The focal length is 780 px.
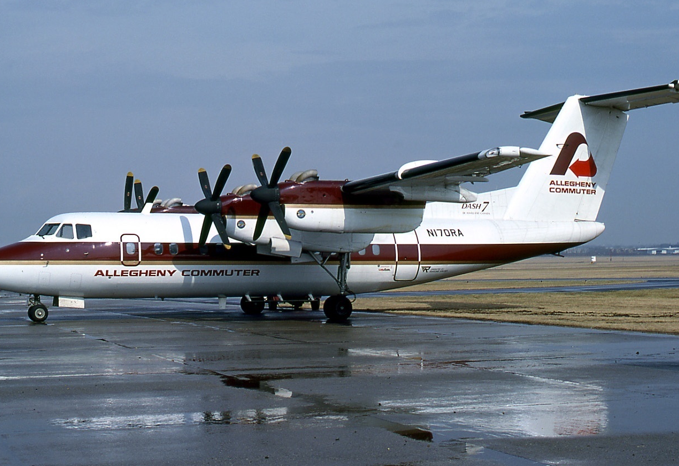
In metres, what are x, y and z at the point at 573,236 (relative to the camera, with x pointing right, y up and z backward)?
(7.95, -0.13, -26.64)

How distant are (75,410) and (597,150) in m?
21.3

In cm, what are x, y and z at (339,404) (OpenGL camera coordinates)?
(0, -211, -965)

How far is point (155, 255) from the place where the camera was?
77.5 feet

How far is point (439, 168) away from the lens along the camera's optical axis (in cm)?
2048

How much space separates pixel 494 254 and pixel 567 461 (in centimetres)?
2018

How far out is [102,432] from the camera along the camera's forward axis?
8.06 meters

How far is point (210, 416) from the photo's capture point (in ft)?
29.2

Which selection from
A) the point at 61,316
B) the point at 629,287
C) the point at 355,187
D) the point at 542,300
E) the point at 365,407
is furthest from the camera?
the point at 629,287

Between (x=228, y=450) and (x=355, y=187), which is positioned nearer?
(x=228, y=450)

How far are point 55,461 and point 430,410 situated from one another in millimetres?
4299

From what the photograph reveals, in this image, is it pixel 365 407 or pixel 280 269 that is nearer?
pixel 365 407

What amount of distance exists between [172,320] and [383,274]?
23.4ft

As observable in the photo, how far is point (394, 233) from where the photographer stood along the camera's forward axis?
2387 centimetres

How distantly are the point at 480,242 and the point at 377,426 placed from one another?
18800 mm

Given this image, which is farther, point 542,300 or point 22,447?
point 542,300

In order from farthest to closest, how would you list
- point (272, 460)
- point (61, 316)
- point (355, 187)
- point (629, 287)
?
point (629, 287)
point (61, 316)
point (355, 187)
point (272, 460)

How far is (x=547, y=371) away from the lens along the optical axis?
1230cm

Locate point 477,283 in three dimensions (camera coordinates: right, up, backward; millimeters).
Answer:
(9500, -3463, -53752)

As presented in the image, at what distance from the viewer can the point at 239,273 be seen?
24530mm

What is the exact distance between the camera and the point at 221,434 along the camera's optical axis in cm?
795

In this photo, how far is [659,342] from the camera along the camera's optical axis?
16.0 metres

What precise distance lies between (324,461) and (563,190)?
21.3 metres
